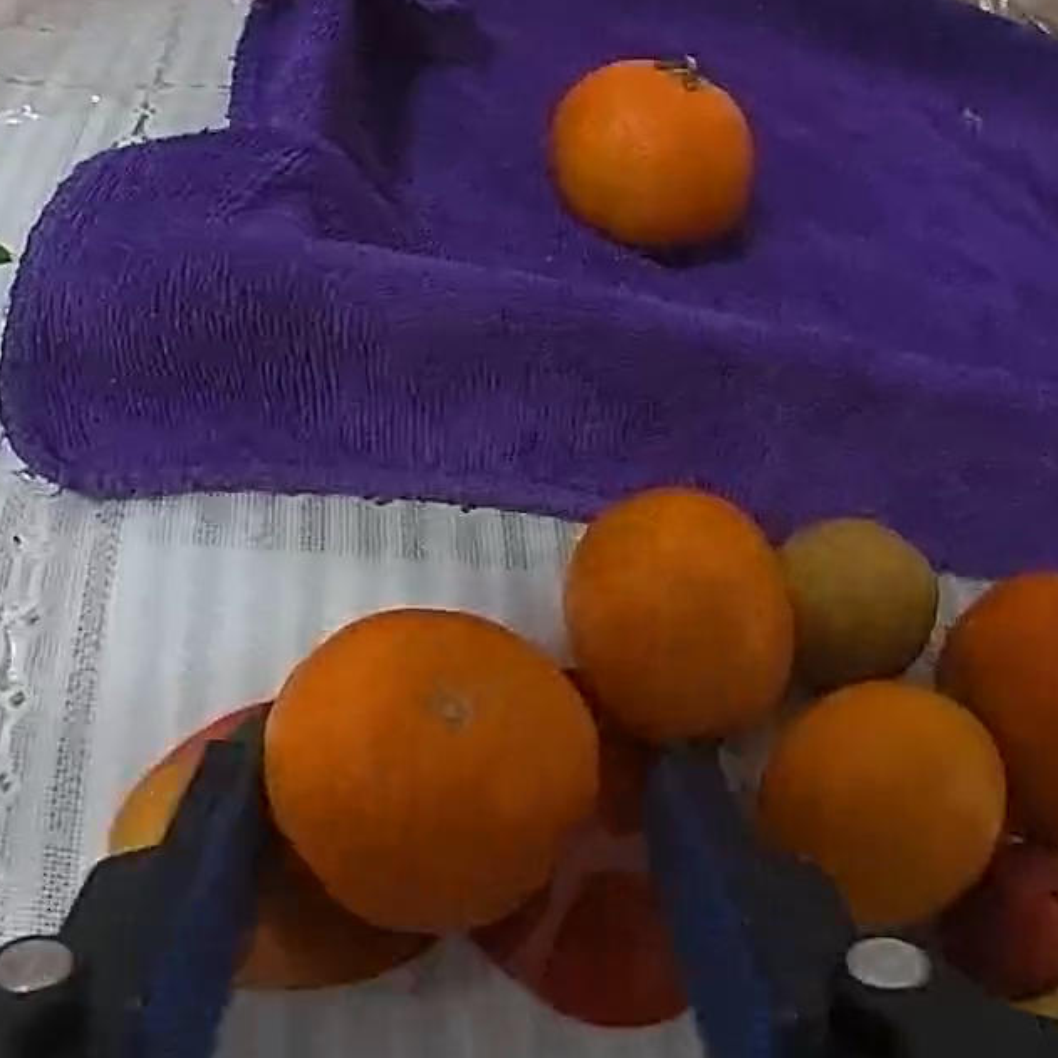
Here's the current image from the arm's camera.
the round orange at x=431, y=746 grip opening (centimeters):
4
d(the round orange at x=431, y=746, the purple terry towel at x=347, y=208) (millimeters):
81
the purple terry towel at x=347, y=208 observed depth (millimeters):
148
